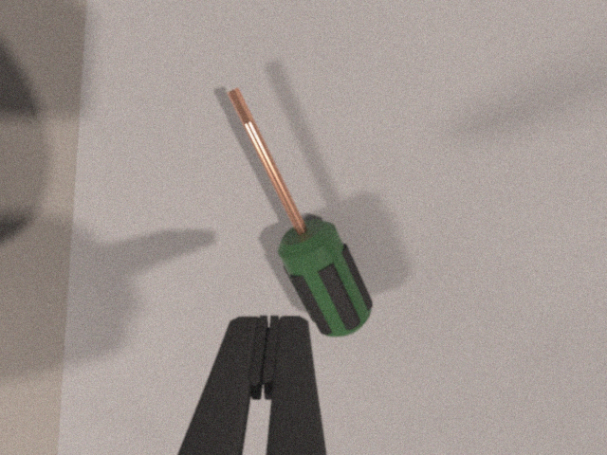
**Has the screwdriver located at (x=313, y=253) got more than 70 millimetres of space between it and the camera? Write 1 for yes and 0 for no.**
1

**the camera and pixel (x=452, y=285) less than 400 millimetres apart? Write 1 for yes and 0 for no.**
1

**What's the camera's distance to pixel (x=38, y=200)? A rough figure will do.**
152 millimetres

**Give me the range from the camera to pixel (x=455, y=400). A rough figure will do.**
186 millimetres

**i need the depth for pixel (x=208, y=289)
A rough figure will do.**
165 millimetres

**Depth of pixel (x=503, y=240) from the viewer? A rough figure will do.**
150 millimetres

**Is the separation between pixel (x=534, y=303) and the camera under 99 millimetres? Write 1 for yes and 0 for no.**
0

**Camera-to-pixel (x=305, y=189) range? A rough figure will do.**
145 millimetres

